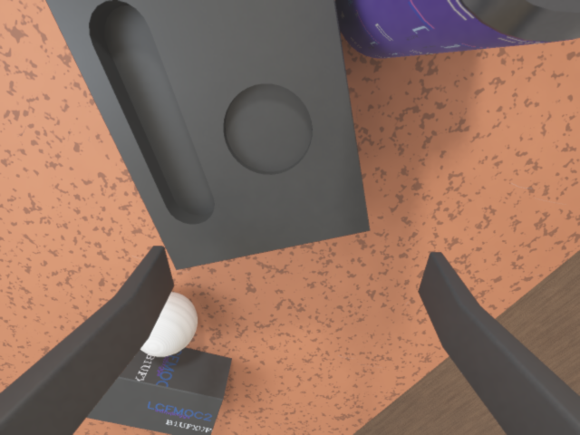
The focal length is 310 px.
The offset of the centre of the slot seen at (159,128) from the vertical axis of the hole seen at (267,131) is 4.3 cm.
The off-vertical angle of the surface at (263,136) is 90°.
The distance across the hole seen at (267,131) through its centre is 3.5 cm.
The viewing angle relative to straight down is 26°.
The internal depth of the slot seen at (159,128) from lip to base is 1.0 cm.
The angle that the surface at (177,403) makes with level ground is 0°.
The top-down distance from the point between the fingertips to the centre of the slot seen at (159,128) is 7.3 cm.
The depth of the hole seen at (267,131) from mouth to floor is 0.4 cm.
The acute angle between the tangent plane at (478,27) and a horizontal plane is 90°.
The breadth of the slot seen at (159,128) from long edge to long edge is 2.2 cm.
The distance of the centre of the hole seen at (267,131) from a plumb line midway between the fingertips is 5.0 cm.
